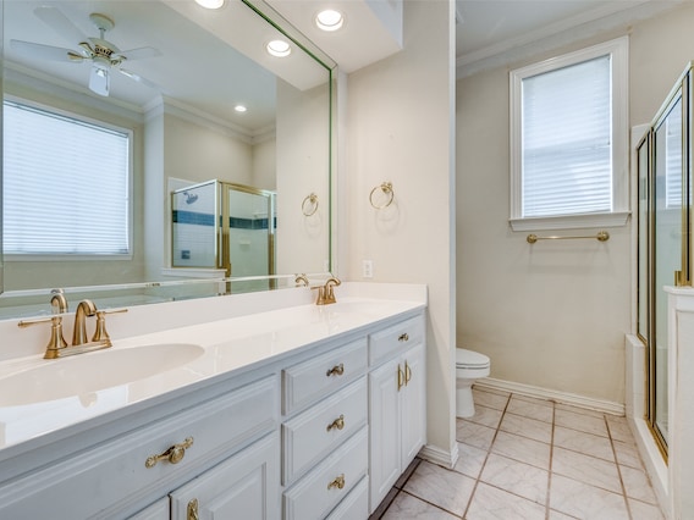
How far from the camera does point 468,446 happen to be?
6.29 feet

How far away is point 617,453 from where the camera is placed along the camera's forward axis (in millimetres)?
1868

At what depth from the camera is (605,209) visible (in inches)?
92.6

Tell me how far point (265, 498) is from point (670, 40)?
10.9ft

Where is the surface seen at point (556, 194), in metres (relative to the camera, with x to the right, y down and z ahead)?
(1.58, -0.50, 2.52)

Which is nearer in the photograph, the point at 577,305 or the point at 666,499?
the point at 666,499

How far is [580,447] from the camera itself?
192cm

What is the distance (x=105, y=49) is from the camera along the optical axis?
100 centimetres

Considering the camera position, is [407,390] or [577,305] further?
[577,305]

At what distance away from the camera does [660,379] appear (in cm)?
177

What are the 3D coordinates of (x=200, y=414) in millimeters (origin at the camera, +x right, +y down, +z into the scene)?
(-309, 325, 656)

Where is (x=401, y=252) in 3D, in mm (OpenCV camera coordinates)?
(309, -46, 1886)

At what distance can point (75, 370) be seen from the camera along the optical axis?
803 millimetres

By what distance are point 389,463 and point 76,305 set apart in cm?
133

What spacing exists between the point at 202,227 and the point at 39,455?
3.20 ft

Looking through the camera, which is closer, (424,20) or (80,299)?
(80,299)

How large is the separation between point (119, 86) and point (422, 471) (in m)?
2.15

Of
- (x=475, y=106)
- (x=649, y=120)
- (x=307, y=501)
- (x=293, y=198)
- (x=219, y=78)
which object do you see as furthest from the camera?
(x=475, y=106)

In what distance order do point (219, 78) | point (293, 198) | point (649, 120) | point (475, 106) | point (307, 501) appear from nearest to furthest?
1. point (307, 501)
2. point (219, 78)
3. point (293, 198)
4. point (649, 120)
5. point (475, 106)

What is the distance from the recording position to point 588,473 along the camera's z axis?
5.56 ft

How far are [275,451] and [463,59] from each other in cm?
318

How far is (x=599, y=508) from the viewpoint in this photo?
4.80ft

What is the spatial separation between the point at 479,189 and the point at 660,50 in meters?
1.32
